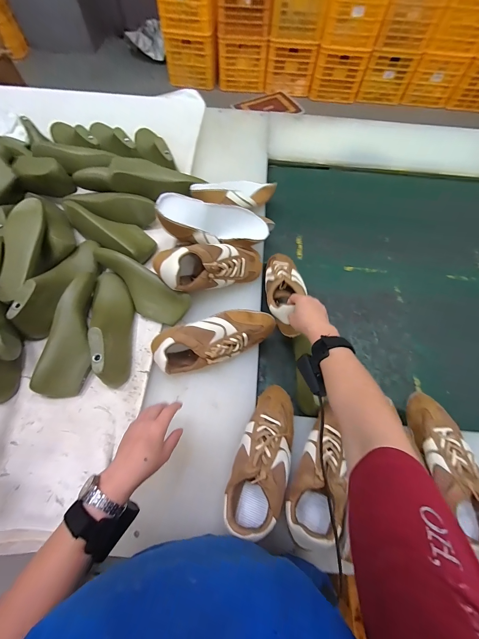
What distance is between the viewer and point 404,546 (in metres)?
0.197

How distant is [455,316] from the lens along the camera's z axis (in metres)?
0.708

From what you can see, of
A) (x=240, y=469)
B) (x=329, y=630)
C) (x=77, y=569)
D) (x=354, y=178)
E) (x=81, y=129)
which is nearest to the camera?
(x=329, y=630)

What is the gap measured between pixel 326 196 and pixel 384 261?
31.2 cm

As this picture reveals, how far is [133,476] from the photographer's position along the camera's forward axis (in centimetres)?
35.4

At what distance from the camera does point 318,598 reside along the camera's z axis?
0.211 metres

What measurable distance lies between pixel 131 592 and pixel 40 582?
0.543 ft

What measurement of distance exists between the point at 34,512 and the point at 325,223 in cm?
102.0

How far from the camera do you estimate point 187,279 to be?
60.6 cm

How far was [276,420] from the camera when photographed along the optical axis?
1.656 feet

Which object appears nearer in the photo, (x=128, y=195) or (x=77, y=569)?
(x=77, y=569)

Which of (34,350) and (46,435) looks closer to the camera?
(46,435)

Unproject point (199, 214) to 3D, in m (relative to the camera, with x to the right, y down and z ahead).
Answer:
(-0.089, -0.233, 0.595)

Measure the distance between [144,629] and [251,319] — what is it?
446 millimetres

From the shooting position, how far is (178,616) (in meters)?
0.186

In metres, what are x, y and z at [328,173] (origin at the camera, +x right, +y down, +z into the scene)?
(0.323, -0.530, 0.975)

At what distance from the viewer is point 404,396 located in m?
0.611

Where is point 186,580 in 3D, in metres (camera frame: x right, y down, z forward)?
(-0.043, 0.210, 0.215)

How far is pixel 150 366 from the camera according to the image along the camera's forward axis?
0.574 m

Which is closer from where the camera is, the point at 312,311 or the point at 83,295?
the point at 312,311

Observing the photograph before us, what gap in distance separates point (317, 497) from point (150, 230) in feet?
2.370

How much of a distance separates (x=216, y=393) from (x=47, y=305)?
43.4 cm

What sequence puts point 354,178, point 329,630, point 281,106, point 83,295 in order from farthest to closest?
point 281,106 → point 354,178 → point 83,295 → point 329,630
